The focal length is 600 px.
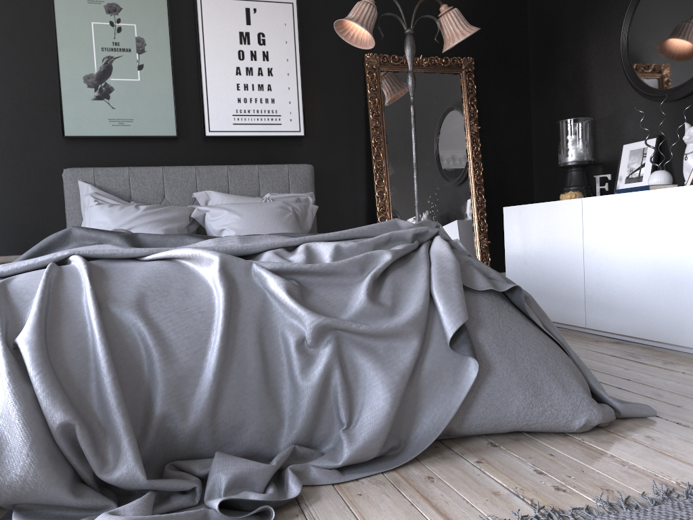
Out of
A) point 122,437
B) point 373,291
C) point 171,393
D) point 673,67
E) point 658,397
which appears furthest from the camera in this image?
point 673,67

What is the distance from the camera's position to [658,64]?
3.97 metres

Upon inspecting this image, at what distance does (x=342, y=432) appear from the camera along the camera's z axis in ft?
6.10

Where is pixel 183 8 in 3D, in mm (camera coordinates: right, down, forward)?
(-1216, -1961, 4466)

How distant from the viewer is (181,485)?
5.25 feet

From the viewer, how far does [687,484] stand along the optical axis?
1588mm

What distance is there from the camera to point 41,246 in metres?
2.41

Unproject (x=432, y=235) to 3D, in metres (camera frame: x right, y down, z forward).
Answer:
(0.34, -0.15, 2.39)

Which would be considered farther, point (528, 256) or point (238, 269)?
point (528, 256)

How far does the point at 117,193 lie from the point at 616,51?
12.2 feet

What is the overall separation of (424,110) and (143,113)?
7.33 feet

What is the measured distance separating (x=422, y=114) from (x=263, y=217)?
1834 mm

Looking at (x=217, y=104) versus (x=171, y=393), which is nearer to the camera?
(x=171, y=393)

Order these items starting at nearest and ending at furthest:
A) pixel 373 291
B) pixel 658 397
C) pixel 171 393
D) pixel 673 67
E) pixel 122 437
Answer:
1. pixel 122 437
2. pixel 171 393
3. pixel 373 291
4. pixel 658 397
5. pixel 673 67

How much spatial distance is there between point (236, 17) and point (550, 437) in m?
3.84

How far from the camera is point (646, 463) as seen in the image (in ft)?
5.82

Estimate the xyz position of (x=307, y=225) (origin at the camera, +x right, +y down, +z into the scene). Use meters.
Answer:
(-0.28, -0.33, 4.28)

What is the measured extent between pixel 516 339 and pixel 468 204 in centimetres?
311

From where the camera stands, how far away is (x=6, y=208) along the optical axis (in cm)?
417

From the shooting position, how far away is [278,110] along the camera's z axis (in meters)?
4.66

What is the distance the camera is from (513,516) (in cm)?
149

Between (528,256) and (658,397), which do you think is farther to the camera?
(528,256)

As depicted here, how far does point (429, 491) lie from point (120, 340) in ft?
3.29
